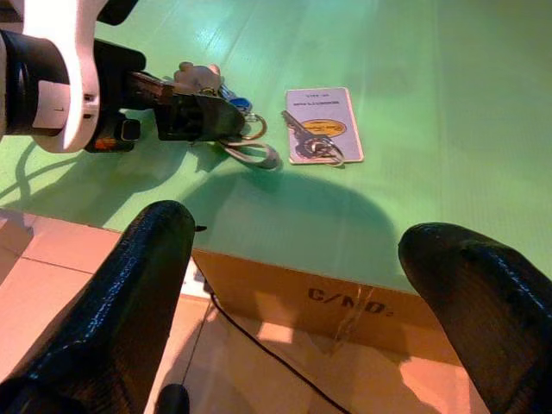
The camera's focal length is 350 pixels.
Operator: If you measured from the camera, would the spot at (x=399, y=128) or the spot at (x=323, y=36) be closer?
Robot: spot at (x=399, y=128)
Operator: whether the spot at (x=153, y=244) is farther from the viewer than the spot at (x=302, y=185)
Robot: No
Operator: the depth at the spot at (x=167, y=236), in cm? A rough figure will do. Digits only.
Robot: 8
